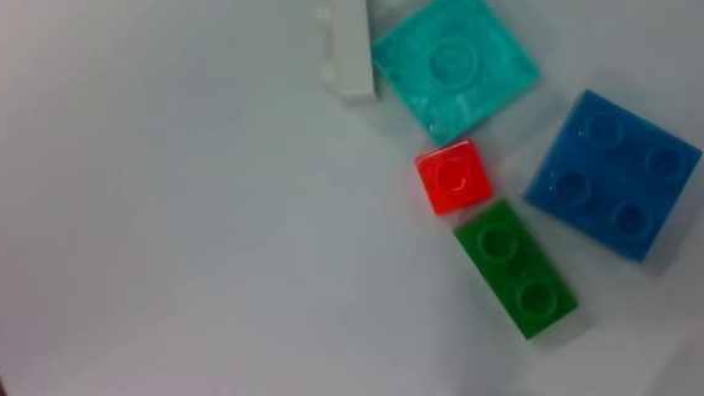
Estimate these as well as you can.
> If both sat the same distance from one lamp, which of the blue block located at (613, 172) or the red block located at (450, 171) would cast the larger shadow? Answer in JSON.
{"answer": "the blue block"}
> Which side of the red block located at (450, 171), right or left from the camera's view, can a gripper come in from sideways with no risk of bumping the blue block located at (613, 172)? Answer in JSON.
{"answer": "left"}
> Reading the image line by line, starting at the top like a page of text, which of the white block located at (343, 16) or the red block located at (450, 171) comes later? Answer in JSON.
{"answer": "the red block"}
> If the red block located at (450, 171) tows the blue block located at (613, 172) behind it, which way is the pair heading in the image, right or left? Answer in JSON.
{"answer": "left"}
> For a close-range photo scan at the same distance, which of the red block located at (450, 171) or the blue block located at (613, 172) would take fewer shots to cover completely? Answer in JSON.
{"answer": "the red block"}
